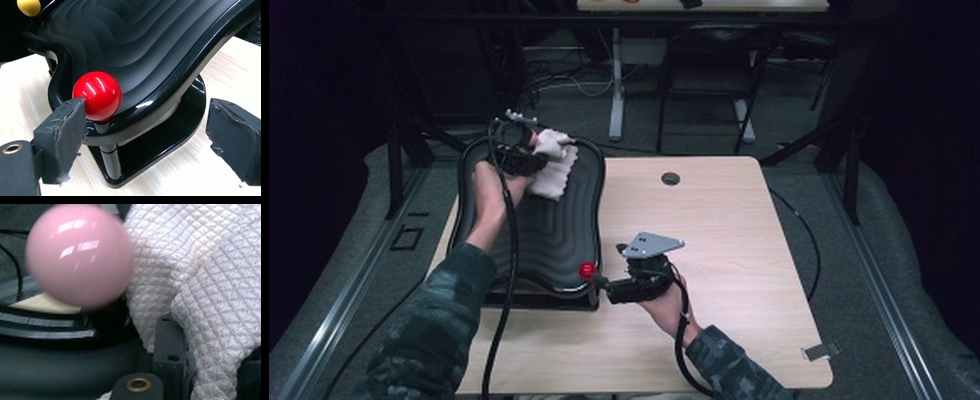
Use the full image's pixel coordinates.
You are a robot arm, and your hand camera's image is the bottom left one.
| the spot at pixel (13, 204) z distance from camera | 1.604 metres. |
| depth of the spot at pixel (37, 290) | 1.272 metres. |
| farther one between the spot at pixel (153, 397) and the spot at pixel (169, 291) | The spot at pixel (169, 291). |
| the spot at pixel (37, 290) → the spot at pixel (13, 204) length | 0.575 metres. |
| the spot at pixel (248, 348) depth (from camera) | 0.079 metres. |
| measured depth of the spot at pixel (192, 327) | 0.089 metres. |
